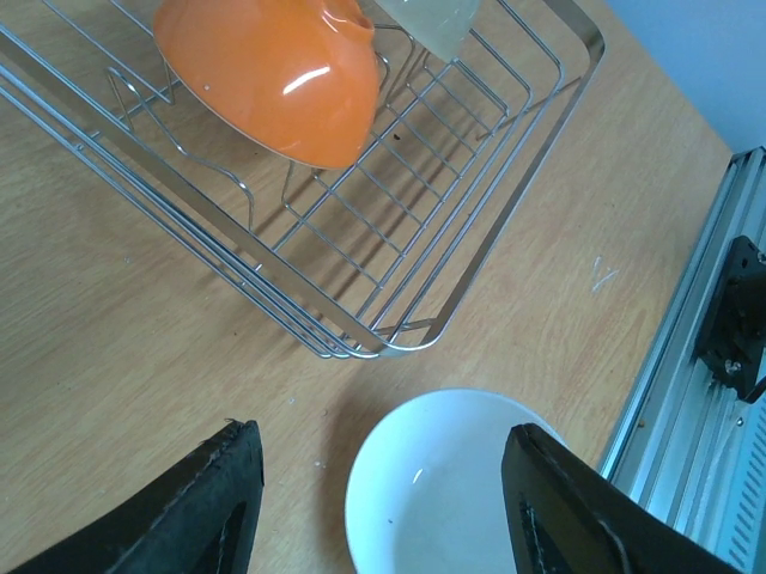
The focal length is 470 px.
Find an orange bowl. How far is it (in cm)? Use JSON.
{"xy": [285, 68], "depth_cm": 19.5}
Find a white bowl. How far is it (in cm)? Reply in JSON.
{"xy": [424, 495], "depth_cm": 28.3}
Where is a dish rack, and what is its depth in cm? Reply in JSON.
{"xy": [363, 256], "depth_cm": 32.2}
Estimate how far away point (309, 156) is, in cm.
21.8
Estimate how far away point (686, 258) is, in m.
0.491
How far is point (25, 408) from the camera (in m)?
0.217
